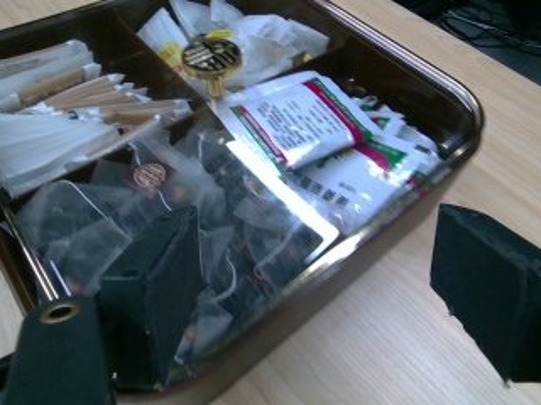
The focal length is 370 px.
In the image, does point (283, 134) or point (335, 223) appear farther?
point (283, 134)

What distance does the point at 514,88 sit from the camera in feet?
1.11

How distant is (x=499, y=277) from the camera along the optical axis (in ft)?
0.23

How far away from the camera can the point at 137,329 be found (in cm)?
6.7

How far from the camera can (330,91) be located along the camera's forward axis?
0.23 m

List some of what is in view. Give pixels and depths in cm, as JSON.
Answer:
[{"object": "small brass knob", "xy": [213, 56], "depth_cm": 21.4}]

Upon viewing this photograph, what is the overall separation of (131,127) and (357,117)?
13.3cm

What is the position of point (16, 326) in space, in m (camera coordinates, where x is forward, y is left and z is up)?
(0.197, 0.133, -0.065)

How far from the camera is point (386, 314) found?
0.689 feet

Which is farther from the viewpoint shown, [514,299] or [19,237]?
[19,237]

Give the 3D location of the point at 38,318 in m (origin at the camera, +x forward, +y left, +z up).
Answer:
(0.062, 0.038, -0.019)

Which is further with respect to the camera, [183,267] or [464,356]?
[464,356]

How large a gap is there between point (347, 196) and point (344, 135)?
0.116ft

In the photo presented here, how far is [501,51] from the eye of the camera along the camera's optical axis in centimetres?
153.4

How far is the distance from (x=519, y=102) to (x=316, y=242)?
28.1cm

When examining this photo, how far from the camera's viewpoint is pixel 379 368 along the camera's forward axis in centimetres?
19.3

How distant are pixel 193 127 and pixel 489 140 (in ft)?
0.79

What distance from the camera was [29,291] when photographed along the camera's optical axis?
0.15 metres
